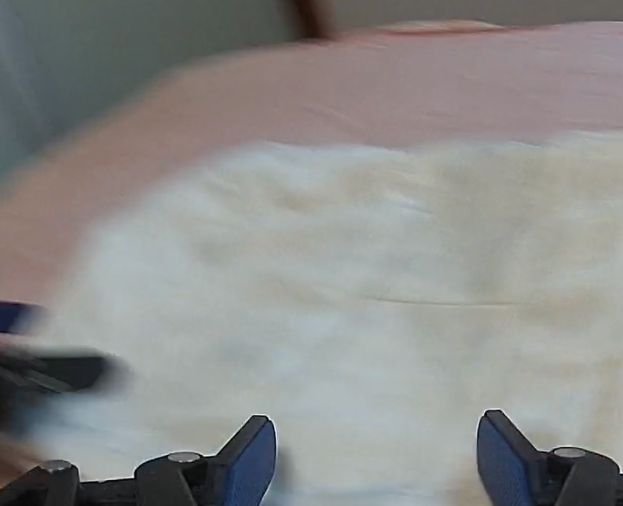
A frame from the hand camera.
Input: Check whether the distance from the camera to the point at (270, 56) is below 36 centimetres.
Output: no
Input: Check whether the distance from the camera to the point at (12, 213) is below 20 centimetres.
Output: no
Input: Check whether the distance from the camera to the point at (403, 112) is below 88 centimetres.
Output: yes
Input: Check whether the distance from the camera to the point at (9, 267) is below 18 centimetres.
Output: no
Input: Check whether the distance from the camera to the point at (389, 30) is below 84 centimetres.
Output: yes
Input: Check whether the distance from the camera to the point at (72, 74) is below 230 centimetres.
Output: yes
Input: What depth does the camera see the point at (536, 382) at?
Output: about 15.2 centimetres
